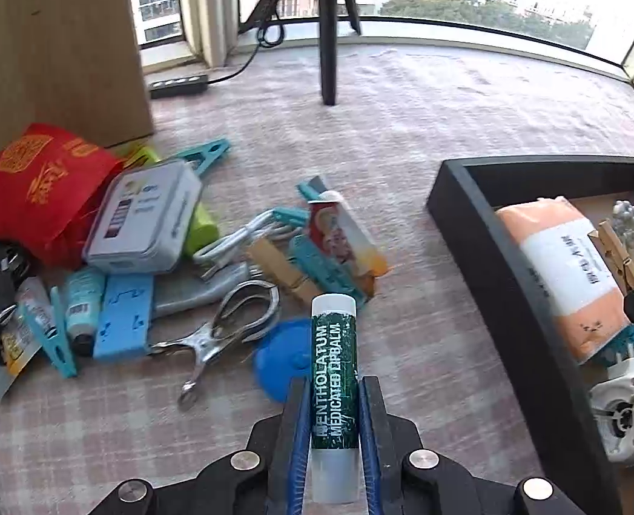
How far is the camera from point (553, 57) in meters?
0.497

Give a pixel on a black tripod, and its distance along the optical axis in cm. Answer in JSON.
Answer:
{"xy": [327, 1], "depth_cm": 27.8}

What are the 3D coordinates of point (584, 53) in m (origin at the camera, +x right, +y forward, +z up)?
(0.539, 0.534, 0.441)

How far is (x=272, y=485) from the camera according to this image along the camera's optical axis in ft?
0.223

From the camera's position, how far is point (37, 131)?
212 millimetres

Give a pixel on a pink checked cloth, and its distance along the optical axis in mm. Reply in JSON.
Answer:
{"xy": [463, 122], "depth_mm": 345}

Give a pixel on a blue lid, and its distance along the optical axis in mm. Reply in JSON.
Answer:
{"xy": [281, 358], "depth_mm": 190}

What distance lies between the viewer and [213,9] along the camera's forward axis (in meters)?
0.318

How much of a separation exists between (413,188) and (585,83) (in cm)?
51.7

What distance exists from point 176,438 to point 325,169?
0.714 ft

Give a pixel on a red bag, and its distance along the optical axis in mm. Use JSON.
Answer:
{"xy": [39, 189], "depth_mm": 191}

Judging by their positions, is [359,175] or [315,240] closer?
[315,240]

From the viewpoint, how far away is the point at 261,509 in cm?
6.2

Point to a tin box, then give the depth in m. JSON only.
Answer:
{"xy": [145, 219], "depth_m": 0.196}

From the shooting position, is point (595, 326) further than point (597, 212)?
No

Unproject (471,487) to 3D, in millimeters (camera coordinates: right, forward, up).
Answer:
(32, 62, -48)

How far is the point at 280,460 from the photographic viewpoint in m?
0.075

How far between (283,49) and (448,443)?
443 millimetres

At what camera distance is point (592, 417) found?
140mm

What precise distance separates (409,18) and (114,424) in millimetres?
569

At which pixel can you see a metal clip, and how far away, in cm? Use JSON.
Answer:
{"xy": [227, 328], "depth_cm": 19.6}

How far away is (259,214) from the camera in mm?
260

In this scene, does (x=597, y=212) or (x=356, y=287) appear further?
(x=597, y=212)
